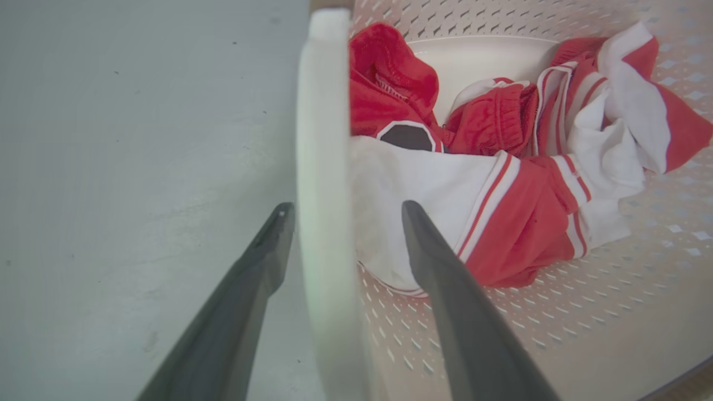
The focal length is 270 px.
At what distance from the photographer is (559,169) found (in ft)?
0.67

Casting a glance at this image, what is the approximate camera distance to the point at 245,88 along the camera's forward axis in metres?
0.22

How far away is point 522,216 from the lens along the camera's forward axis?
0.650 ft

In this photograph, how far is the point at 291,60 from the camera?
0.22 metres

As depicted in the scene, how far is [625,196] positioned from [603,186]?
1.05 inches

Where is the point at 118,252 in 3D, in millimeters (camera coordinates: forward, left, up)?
(223, 200, -51)

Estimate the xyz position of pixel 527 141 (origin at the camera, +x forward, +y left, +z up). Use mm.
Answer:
(219, -141, 41)

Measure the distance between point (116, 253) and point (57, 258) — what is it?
5.2cm

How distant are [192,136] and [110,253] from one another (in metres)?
0.12

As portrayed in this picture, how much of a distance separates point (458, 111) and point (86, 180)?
316 mm

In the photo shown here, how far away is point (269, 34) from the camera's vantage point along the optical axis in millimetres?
215

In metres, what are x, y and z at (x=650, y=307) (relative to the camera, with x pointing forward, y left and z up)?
(0.196, -0.227, -0.089)

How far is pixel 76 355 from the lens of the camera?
7.51 inches

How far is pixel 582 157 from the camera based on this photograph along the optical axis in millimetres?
208

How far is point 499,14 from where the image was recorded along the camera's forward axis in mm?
188

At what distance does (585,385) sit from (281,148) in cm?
26.9

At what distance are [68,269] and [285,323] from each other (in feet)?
0.62

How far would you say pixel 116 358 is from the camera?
0.640ft
